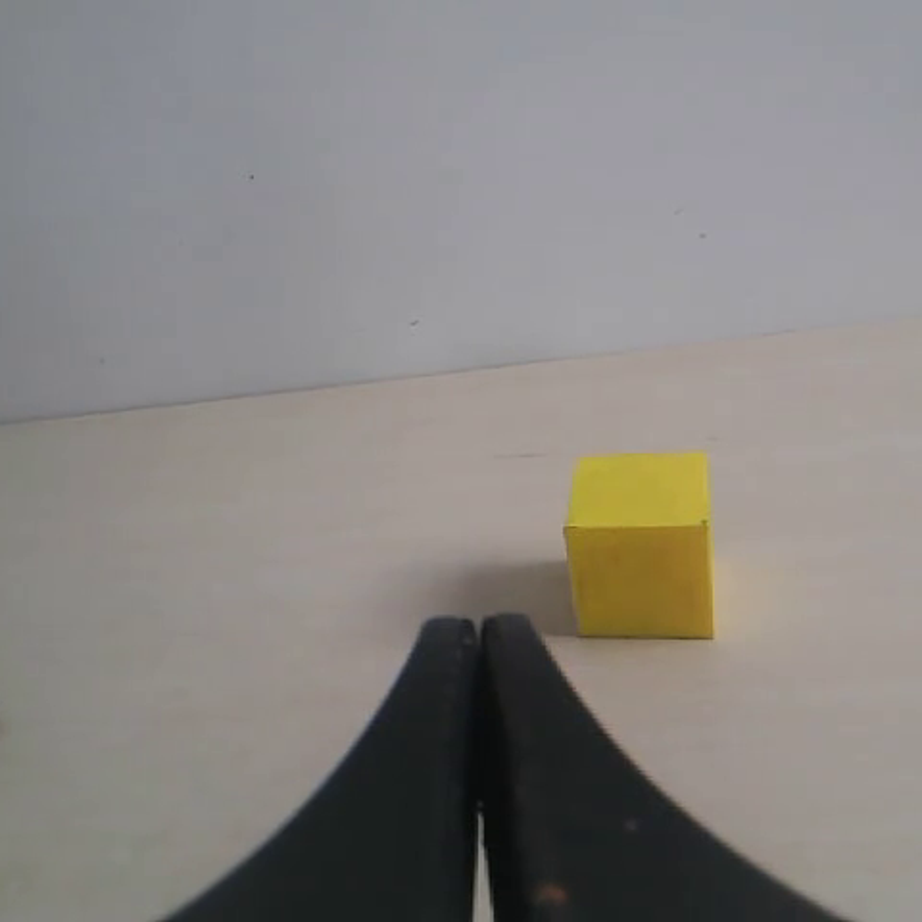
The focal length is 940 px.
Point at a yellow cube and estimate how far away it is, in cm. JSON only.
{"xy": [636, 533], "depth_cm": 37.5}
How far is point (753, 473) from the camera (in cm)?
49.9
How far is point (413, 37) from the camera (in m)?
0.59
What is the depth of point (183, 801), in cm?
35.5
